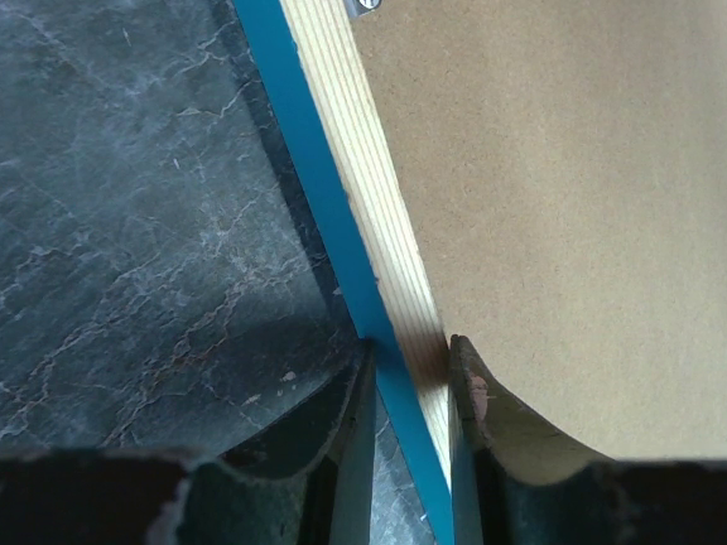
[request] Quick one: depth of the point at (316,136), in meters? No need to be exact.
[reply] About 0.12 meters.
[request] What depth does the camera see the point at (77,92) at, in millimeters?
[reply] About 111 millimeters from the camera.
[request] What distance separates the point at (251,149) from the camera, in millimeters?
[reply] 130 millimeters or so.
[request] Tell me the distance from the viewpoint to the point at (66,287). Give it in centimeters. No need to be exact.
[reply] The depth is 11 centimeters.
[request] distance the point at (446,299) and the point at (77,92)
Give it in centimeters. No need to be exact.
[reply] Just about 10 centimeters.
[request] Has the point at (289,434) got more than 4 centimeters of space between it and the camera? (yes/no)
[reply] Yes
